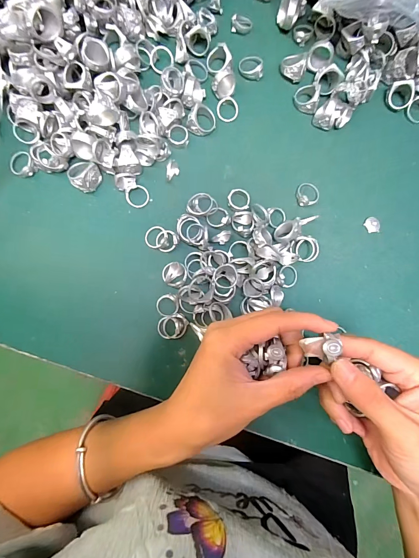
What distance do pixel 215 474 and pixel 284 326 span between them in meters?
0.19

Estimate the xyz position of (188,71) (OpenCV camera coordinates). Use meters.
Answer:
(-0.021, -0.206, 0.303)

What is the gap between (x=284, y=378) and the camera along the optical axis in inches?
7.54

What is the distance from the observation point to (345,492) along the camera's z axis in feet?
1.19

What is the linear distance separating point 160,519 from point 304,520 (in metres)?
0.14

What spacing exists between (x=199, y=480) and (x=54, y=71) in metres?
0.40

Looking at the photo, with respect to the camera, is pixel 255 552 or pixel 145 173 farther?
pixel 145 173

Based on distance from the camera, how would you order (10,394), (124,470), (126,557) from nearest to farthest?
(126,557)
(124,470)
(10,394)

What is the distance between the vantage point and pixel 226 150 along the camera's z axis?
0.31m

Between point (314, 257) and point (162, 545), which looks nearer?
point (162, 545)

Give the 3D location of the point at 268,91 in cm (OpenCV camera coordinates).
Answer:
(6.2, -19.7, 31.9)

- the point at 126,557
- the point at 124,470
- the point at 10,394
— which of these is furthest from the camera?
the point at 10,394

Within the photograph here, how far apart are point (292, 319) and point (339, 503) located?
0.31 meters

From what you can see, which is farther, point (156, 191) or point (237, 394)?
point (156, 191)

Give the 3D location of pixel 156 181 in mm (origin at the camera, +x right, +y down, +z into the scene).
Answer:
(-52, -96, 298)

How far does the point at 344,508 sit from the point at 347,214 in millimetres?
344

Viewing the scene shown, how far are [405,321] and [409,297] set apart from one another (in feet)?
0.08

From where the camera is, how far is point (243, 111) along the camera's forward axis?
31.3cm

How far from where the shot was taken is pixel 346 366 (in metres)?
0.18

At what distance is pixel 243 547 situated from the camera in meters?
0.18

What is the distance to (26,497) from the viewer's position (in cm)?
24.2

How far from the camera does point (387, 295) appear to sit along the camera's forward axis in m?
0.31

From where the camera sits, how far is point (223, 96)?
0.31 meters
